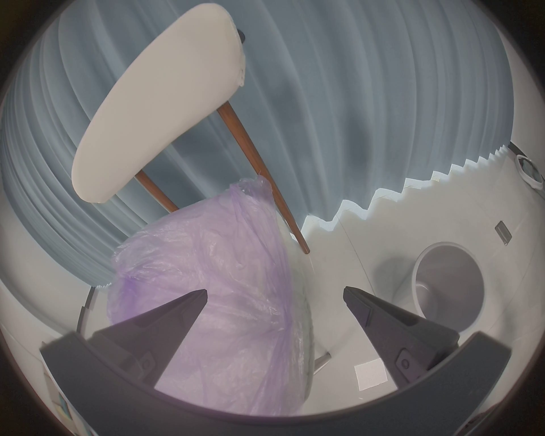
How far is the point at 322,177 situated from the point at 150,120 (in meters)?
0.466

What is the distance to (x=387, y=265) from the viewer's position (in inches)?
18.17

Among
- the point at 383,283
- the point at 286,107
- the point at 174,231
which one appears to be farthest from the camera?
the point at 383,283

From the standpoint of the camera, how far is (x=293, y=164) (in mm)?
485

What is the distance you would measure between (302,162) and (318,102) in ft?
0.620

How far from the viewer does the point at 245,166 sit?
499 millimetres

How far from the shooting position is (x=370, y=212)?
2.118ft

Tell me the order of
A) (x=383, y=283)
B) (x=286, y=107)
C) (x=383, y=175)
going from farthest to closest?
(x=383, y=175) > (x=383, y=283) > (x=286, y=107)

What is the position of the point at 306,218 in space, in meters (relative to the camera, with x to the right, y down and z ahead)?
(0.157, 0.005, 0.674)

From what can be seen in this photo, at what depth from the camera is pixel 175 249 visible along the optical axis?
0.635 feet

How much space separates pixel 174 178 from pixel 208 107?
352 mm

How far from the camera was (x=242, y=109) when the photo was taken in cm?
31.3

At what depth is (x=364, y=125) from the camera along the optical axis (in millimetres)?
347

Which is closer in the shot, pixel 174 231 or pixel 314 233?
pixel 174 231

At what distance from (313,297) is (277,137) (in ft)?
1.859

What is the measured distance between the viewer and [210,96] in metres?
0.153

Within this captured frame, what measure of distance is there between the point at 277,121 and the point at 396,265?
65.8cm

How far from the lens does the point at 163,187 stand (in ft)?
1.398

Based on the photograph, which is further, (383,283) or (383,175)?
(383,175)

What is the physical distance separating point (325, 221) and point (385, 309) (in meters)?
0.601

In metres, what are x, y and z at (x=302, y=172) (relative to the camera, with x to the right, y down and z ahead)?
(0.102, -0.157, 0.485)

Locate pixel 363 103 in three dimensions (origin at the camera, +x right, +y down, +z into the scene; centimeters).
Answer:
(25.1, -31.6, 30.0)

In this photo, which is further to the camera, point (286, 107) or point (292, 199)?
point (292, 199)
